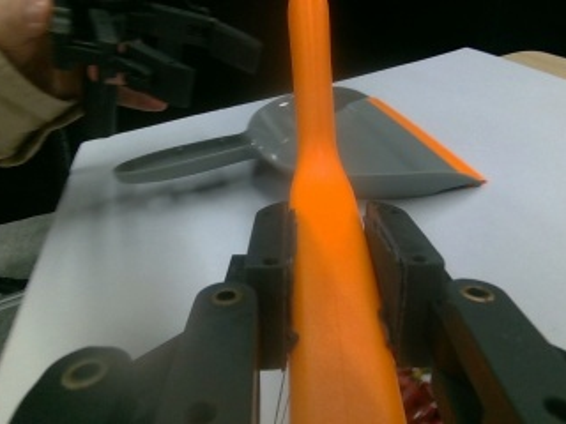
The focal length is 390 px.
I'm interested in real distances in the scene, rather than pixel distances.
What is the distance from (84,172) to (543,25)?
3.463ft

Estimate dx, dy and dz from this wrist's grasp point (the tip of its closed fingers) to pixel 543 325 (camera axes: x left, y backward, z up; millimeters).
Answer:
(-110, -63, -47)

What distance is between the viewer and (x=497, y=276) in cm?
20.1

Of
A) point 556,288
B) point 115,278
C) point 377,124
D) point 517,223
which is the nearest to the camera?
point 556,288

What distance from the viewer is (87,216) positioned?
0.316m

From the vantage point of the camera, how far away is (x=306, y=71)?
0.113 m

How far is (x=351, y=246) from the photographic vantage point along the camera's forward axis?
0.094 metres

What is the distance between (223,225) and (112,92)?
121mm

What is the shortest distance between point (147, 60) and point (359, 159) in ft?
0.590

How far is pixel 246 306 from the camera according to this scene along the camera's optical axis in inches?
2.65

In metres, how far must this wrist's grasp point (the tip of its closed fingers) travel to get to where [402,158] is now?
0.213

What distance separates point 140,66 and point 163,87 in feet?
0.051

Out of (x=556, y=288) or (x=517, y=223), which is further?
(x=517, y=223)

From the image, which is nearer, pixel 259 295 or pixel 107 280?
pixel 259 295

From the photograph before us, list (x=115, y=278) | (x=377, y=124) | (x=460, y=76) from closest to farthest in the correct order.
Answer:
(x=115, y=278) → (x=377, y=124) → (x=460, y=76)

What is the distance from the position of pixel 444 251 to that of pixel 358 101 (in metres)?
0.222

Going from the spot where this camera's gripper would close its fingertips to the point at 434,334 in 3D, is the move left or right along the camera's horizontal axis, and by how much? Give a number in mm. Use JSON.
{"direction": "right", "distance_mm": 18}

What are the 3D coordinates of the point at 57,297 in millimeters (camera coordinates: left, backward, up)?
(142, -245, -54)

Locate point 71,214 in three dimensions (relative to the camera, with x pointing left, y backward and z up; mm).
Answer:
(176, -323, -2)

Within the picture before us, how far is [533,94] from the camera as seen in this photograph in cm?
36.3

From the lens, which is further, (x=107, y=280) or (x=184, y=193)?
(x=184, y=193)

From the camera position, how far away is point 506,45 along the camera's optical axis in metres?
0.894

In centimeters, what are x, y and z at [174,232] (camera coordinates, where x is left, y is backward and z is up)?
(7.8, -28.0, -1.5)

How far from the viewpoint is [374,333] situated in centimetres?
8.0

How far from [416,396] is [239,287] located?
115 mm

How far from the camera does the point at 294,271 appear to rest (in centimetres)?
8.9

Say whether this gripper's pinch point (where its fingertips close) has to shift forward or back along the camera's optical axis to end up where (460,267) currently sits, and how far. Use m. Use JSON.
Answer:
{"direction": "forward", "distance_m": 0.098}
